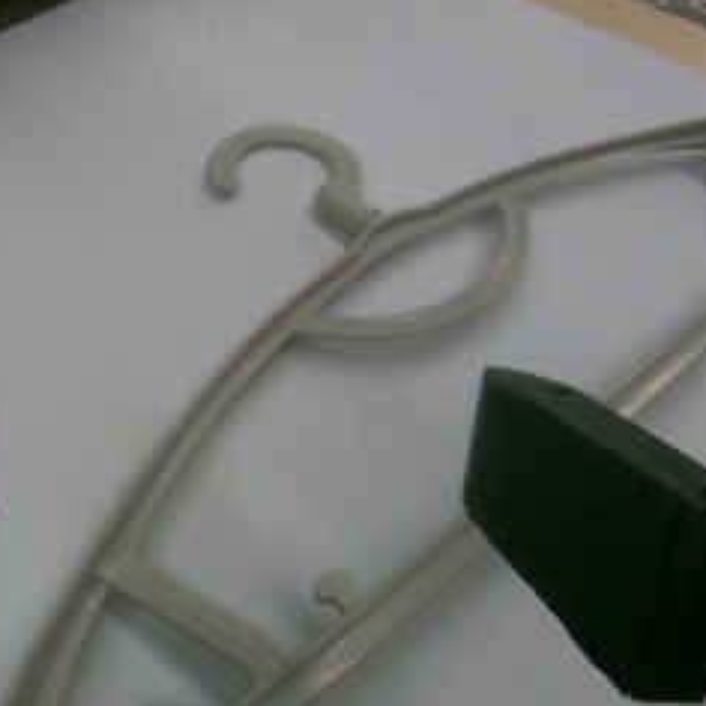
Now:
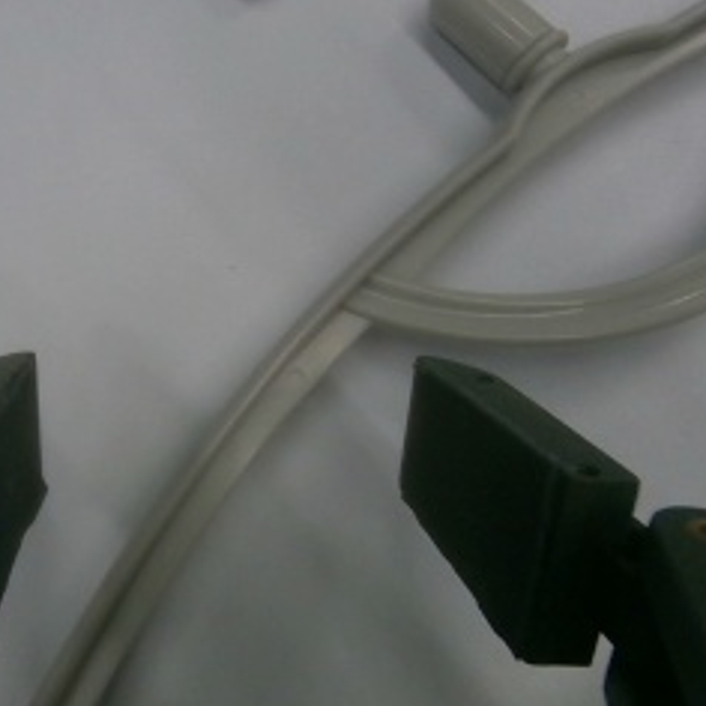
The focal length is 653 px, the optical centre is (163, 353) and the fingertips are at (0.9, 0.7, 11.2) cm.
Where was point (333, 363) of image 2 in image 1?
[272, 354]
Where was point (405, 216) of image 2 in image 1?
[306, 284]
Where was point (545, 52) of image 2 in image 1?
[369, 217]
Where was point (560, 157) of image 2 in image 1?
[387, 267]
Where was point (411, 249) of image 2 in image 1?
[311, 299]
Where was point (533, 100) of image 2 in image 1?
[365, 235]
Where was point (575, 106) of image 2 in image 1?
[388, 241]
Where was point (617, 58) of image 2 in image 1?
[406, 220]
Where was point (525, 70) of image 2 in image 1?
[360, 226]
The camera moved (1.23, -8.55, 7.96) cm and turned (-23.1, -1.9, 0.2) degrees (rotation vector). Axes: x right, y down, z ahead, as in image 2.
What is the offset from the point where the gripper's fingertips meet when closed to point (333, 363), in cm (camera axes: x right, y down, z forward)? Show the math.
In image 1: (272, 354)
Lens distortion: small
Corrected for the turn = (272, 354) rotated by (23.1, 1.9, -0.2) degrees = (305, 74)
Parallax in y = 74 - 363 = -289 px
Pixels from centre = 74 - 353 = -279 px
Depth = (focal length * move down - pixels from centre * move ahead) / parallax = (653 * (-8.55) - (-279) * 7.96) / (-289) = (-5583.15 - (-2220.84)) / (-289) = -3362.31 / (-289) = 11.6 cm
Right of the camera = (x - centre x) * depth / focal length = (333 - 163) * 11.6 / 653 = 3.0 cm
Down from the camera = (y - centre y) * depth / focal length = (363 - 353) * 11.6 / 653 = 0.2 cm
From the fingertips = (right, down, depth) - fingertips = (3.0, 0.2, 11.6) - (0.9, 0.7, 11.2) = (2.1, -0.5, 0.4) cm
Between the fingers? maybe
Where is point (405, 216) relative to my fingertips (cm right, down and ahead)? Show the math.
In image 1: (306, 284)
Lens distortion: small
Corrected for the turn = (306, 284) rotated by (23.1, 1.9, -0.2) degrees = (350, -14)
Parallax in y = -14 - 216 = -230 px
Pixels from centre = -14 - 353 = -367 px
Depth = (focal length * move down - pixels from centre * move ahead) / parallax = (653 * (-8.55) - (-367) * 7.96) / (-230) = (-5583.15 - (-2921.32)) / (-230) = -2661.83 / (-230) = 11.6 cm
Right of the camera = (x - centre x) * depth / focal length = (405 - 163) * 11.6 / 653 = 4.3 cm
Down from the camera = (y - centre y) * depth / focal length = (216 - 353) * 11.6 / 653 = -2.4 cm
From the fingertips = (right, down, depth) - fingertips = (4.3, -2.4, 11.6) - (0.9, 0.7, 11.2) = (3.4, -3.1, 0.4) cm
Between the fingers? no
